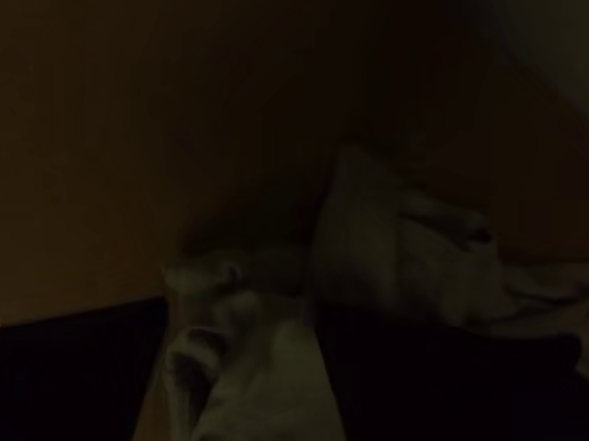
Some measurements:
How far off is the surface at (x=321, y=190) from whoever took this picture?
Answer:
Its depth is about 215 mm.
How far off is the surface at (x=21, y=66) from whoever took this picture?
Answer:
Its depth is about 148 mm.
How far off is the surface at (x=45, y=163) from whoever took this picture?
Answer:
Its depth is about 153 mm.
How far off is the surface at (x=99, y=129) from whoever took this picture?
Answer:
Its depth is about 167 mm.
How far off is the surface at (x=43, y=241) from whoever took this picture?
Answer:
Its depth is about 150 mm.
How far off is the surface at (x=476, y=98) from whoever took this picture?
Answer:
Its depth is about 288 mm.
